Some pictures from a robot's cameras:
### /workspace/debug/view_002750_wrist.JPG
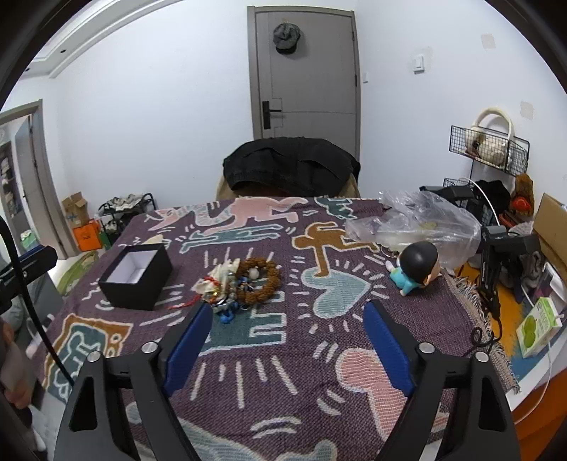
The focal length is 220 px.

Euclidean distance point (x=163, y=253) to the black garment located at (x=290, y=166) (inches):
21.6
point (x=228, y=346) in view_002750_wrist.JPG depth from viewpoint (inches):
9.9
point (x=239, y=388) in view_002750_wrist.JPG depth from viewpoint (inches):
8.1
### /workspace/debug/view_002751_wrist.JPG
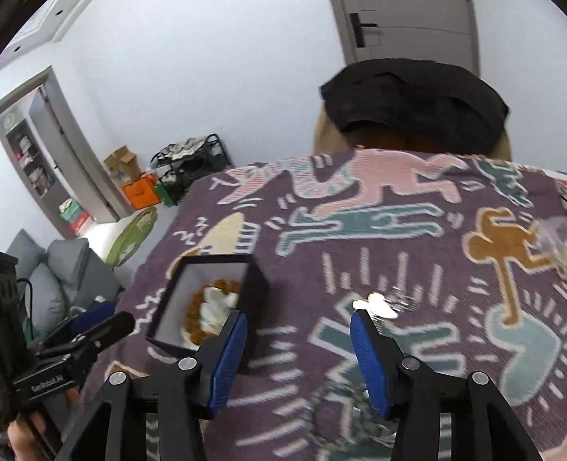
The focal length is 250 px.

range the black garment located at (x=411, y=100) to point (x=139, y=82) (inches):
80.7
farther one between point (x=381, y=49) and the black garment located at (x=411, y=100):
point (x=381, y=49)
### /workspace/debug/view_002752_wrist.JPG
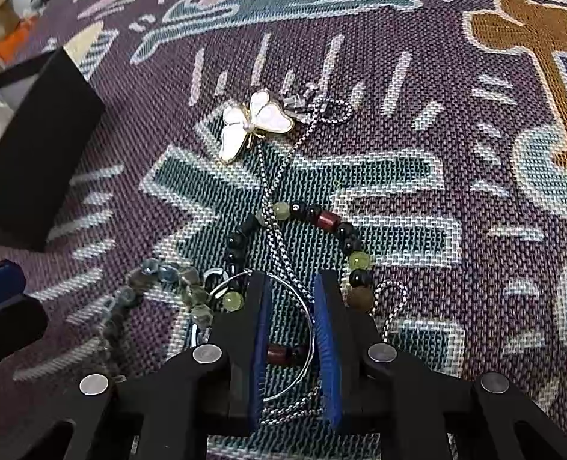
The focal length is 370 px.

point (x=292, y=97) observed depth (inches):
7.6
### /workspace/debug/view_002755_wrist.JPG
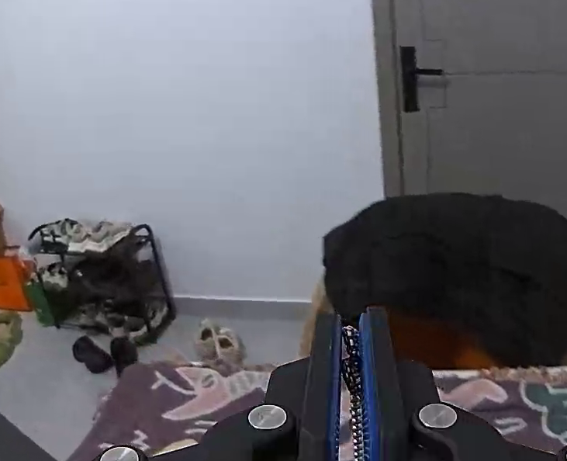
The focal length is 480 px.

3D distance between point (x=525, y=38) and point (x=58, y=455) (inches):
88.3
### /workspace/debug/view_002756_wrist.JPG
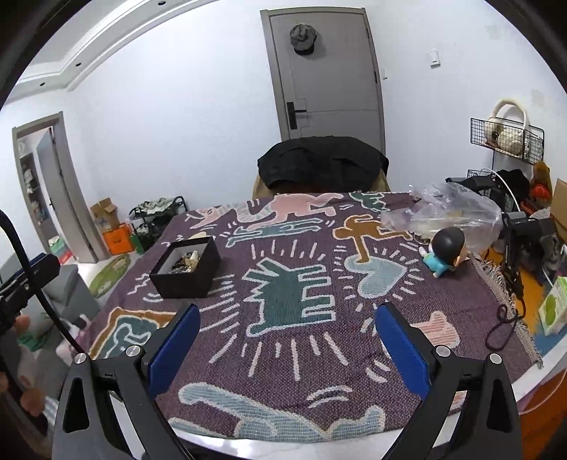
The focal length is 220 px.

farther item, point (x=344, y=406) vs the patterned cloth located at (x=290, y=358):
patterned cloth located at (x=290, y=358)
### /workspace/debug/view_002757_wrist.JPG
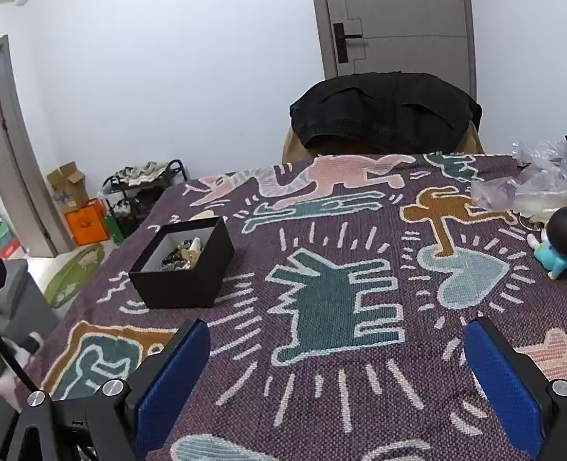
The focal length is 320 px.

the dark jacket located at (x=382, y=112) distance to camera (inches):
29.2
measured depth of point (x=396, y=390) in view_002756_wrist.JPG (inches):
7.2
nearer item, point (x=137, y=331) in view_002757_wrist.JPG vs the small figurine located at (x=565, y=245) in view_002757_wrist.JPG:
small figurine located at (x=565, y=245) in view_002757_wrist.JPG
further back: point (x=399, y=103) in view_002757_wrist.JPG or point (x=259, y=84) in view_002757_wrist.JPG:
point (x=259, y=84) in view_002757_wrist.JPG
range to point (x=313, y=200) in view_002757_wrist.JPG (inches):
21.6
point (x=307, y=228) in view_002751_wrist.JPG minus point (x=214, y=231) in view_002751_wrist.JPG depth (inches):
-2.4
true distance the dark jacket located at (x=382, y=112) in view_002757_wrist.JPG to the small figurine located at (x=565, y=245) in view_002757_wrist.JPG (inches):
23.7
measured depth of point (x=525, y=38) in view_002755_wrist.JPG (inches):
56.4
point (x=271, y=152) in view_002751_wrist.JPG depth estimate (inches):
72.8
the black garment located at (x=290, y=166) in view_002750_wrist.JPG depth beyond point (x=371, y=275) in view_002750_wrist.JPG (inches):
15.6
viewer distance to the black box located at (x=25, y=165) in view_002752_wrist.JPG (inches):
6.7
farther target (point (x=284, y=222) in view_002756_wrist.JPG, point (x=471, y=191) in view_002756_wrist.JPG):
point (x=284, y=222) in view_002756_wrist.JPG
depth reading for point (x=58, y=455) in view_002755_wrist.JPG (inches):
57.3
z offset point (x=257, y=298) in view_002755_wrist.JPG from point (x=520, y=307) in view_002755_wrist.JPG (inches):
57.9
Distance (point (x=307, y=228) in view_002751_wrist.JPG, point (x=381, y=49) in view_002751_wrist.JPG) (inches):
57.0
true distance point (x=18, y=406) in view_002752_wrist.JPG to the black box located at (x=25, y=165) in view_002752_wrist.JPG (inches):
5.3
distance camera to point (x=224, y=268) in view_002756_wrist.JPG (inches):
16.9
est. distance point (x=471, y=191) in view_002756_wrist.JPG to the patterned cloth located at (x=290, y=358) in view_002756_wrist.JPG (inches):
18.3
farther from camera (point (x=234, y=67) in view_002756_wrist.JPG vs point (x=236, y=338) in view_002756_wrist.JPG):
point (x=234, y=67) in view_002756_wrist.JPG
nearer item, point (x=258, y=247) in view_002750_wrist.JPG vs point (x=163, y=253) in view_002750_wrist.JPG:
point (x=163, y=253) in view_002750_wrist.JPG
